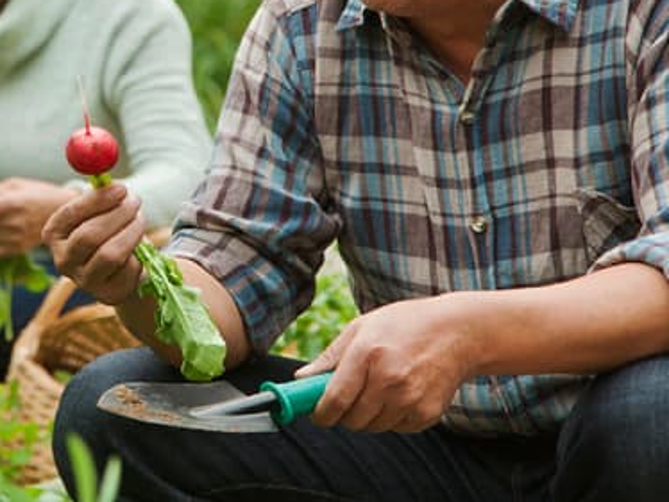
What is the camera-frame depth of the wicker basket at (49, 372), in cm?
305.5
